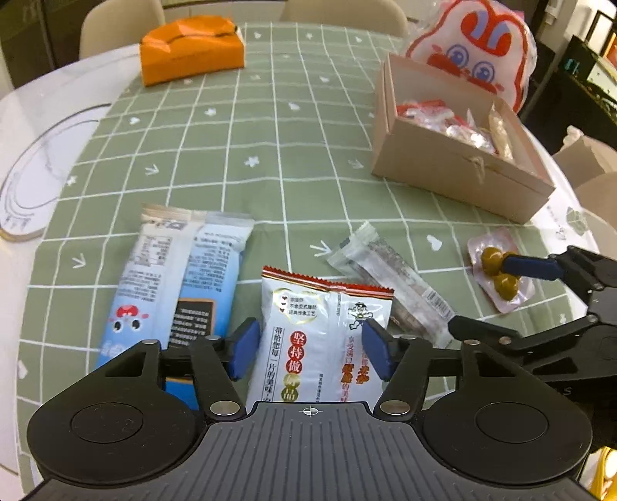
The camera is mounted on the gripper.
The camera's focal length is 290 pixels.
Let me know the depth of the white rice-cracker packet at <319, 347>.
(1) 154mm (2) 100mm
1
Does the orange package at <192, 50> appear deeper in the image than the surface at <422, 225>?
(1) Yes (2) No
1
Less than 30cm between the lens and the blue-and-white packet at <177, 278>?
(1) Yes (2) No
1
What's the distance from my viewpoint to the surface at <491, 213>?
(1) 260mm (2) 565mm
1
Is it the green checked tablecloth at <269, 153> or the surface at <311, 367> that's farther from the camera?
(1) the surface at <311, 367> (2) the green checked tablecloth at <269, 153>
2
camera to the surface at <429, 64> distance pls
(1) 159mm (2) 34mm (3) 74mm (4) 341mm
4
